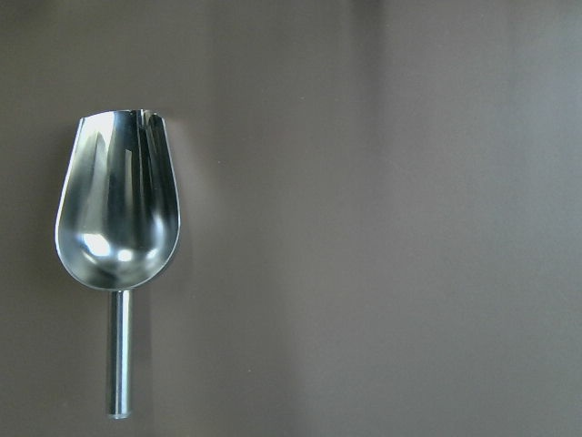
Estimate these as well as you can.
Operator: From this vantage point, how far off is the spot at column 315, row 412?
Robot: 35.6 cm
Operator: Estimate the distance between the camera and the spot at column 566, row 194.
Robot: 33.5 cm
Operator: The spot at column 480, row 356 — depth?
Robot: 34.6 cm
Operator: Let me know the depth of the spot at column 443, row 390.
Robot: 34.9 cm
Operator: From the spot at column 522, row 61, how far is the spot at column 315, row 412?
Robot: 33.2 cm
Operator: What distance is there between the spot at column 566, row 194 and the spot at column 443, row 390?
Robot: 18.8 cm
